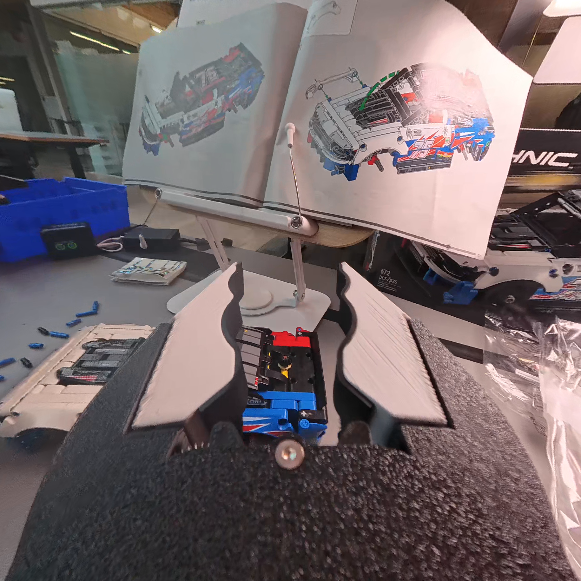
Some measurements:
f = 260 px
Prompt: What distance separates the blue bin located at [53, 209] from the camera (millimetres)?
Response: It's roughly 508 millimetres from the lens.

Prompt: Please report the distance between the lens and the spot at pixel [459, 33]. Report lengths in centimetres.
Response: That's 21.5 centimetres.

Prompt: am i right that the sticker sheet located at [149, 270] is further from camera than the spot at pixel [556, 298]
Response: Yes

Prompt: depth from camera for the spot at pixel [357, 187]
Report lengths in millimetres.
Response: Roughly 232 millimetres.

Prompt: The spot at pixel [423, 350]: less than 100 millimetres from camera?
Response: Yes

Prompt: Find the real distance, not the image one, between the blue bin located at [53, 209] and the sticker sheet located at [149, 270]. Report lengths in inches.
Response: Somewhere around 9.9 inches.

